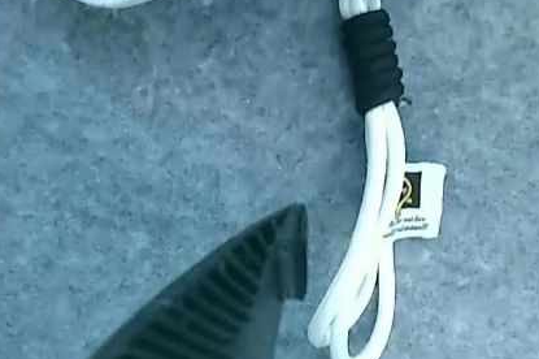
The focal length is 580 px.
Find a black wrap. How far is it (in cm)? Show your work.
Location: (374, 61)
Opposite edges: (362, 13), (382, 104)
Span in the image = sqrt((382 - 362)^2 + (104 - 13)^2) = 93 px
True span: about 3.1 cm
Distance = focal length * true span / span in the image = 580 * 3.1 / 93 = 19.3 cm
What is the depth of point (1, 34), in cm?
19.8
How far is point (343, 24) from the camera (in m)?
0.197
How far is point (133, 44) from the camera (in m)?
0.199
